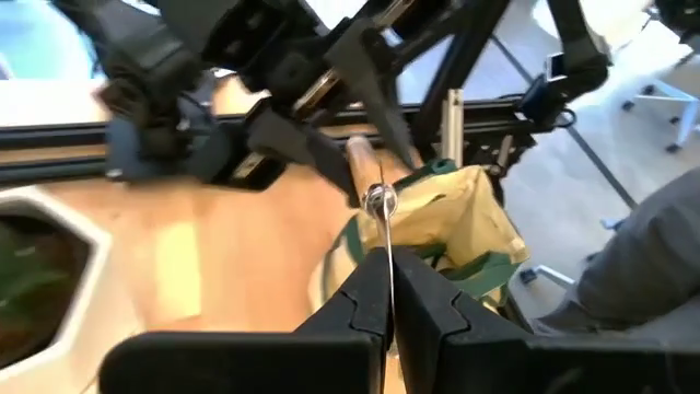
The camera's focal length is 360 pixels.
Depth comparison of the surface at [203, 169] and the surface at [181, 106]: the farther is the surface at [181, 106].
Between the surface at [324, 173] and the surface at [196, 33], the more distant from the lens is the surface at [324, 173].
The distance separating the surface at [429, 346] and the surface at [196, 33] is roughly 16.2 cm.
